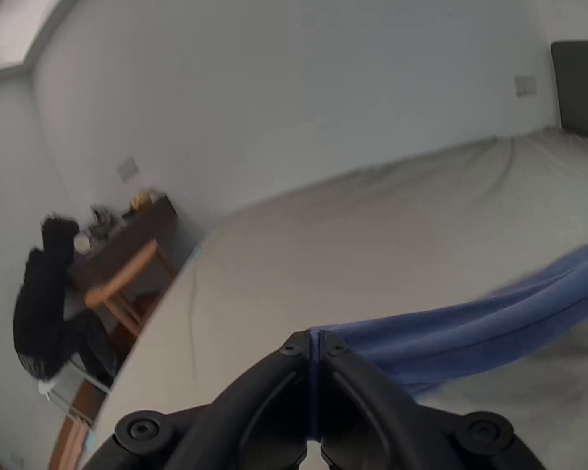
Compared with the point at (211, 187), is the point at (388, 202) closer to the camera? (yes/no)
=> Yes
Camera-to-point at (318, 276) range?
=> About 534 mm
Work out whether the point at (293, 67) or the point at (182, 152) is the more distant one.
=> The point at (182, 152)
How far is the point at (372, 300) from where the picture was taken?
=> About 417 mm
